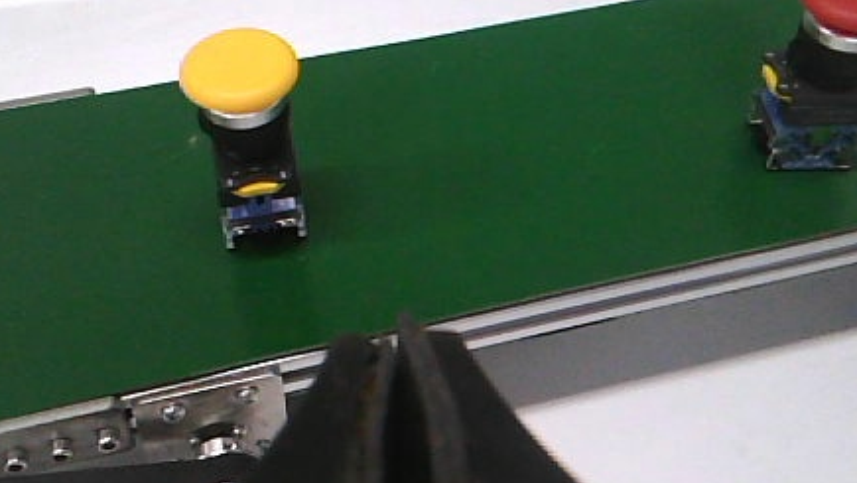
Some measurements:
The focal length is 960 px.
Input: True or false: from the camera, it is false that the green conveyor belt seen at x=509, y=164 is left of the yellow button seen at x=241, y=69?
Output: True
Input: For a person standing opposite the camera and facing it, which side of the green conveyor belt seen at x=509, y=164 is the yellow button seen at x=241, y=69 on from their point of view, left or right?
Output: Right
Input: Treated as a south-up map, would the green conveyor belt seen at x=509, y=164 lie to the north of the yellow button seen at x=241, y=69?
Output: Yes
